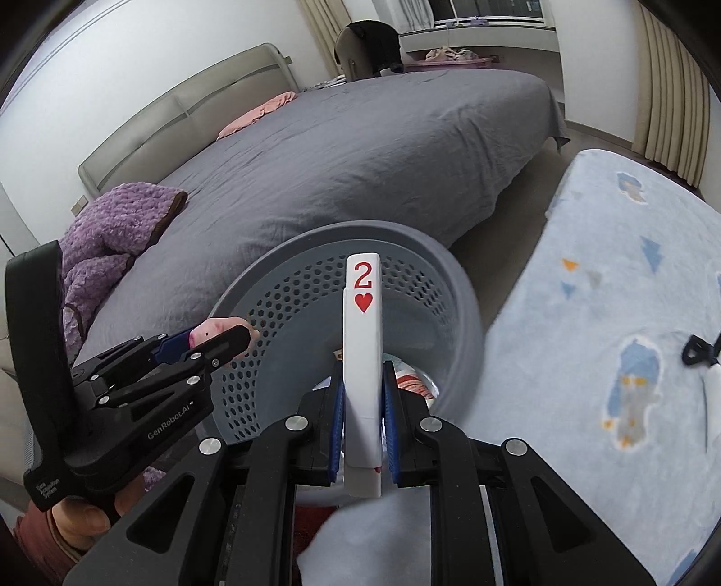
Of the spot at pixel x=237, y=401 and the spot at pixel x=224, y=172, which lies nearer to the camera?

The spot at pixel x=237, y=401

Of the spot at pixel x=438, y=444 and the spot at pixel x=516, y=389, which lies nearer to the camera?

The spot at pixel x=438, y=444

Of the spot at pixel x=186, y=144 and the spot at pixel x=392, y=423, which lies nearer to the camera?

The spot at pixel x=392, y=423

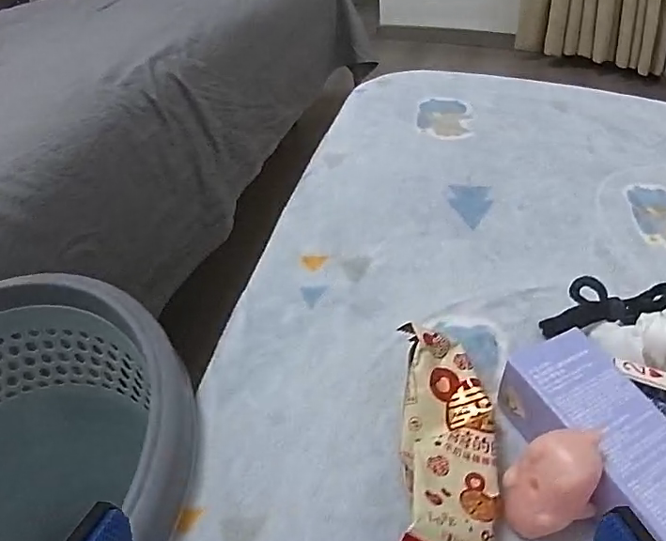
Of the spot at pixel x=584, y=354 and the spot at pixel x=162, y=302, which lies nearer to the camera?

The spot at pixel x=584, y=354

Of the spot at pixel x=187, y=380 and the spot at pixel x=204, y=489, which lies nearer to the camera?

The spot at pixel x=204, y=489

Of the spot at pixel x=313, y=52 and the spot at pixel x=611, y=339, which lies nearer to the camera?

The spot at pixel x=611, y=339

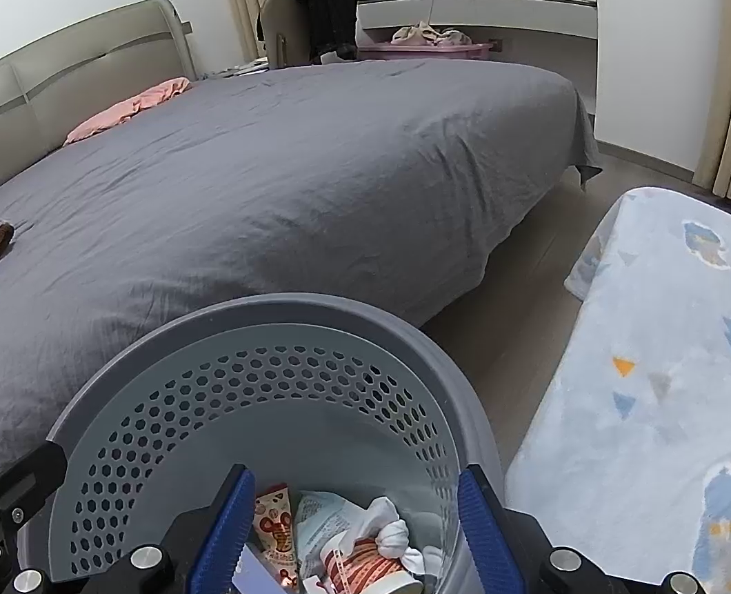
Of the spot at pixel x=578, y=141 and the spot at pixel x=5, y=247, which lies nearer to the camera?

The spot at pixel x=5, y=247

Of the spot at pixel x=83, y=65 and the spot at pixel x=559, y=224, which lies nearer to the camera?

The spot at pixel x=559, y=224

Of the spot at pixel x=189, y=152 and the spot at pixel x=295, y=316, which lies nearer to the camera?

The spot at pixel x=295, y=316

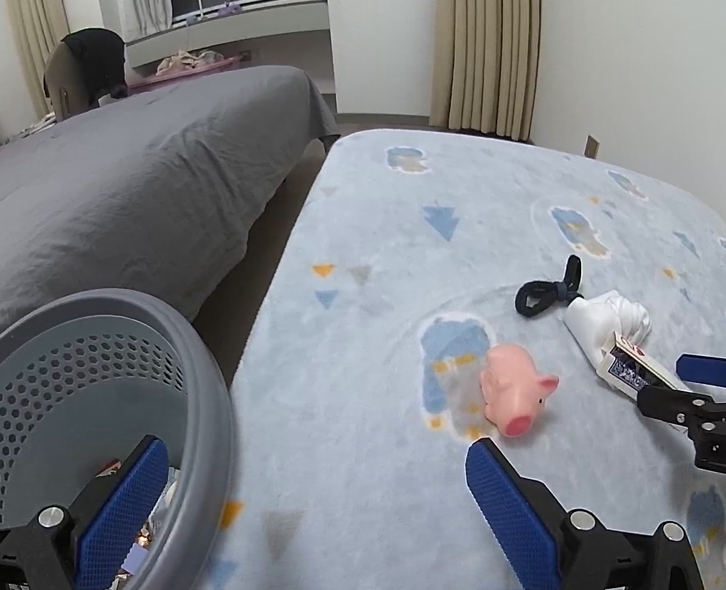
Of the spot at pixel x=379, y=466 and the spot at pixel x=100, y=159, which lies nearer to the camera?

The spot at pixel x=379, y=466

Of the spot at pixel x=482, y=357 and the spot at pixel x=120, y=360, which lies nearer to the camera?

The spot at pixel x=482, y=357

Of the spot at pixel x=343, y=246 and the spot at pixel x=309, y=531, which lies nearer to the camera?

The spot at pixel x=309, y=531

